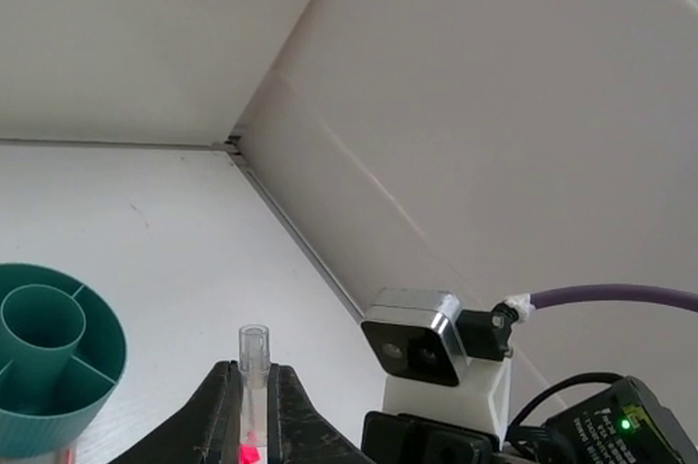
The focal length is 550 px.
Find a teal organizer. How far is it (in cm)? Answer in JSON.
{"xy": [25, 348], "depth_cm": 39.4}
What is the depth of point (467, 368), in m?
0.25
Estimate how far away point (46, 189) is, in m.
0.67
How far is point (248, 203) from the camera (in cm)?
89.6
